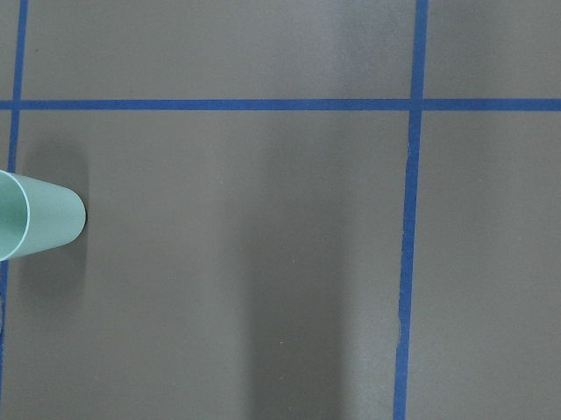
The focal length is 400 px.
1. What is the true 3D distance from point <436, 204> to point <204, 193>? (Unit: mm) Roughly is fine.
206
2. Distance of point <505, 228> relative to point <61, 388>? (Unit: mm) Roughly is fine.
444
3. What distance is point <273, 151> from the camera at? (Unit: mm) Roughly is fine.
367
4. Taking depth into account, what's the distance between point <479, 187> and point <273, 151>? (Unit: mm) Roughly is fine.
177
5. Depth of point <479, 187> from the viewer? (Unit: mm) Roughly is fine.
334
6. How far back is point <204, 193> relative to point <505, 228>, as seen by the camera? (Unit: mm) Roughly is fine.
51
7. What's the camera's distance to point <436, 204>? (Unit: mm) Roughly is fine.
340
